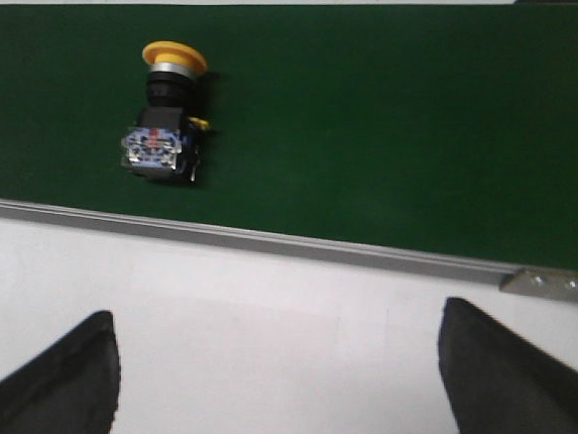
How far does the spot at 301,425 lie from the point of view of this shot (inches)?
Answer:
Looking through the camera, the spot at 301,425 is about 12.6 inches away.
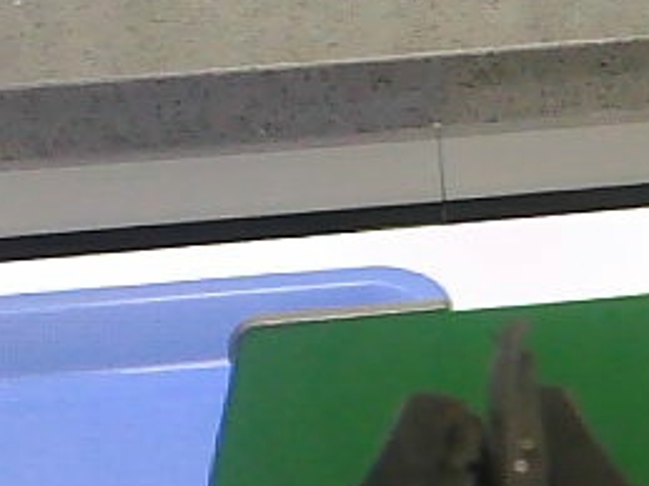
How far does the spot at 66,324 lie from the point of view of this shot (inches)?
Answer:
Looking through the camera, the spot at 66,324 is about 21.6 inches away.
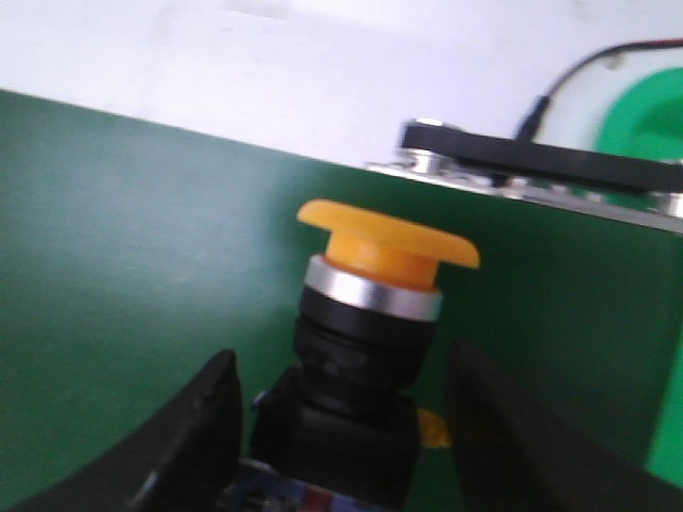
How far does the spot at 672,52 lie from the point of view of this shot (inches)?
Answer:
Looking through the camera, the spot at 672,52 is about 10.0 inches away.
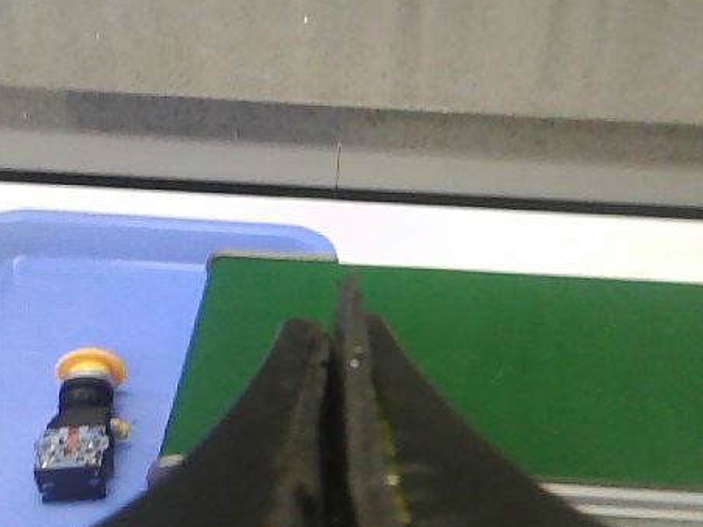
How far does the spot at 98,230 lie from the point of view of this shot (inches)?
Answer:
Looking through the camera, the spot at 98,230 is about 21.5 inches away.
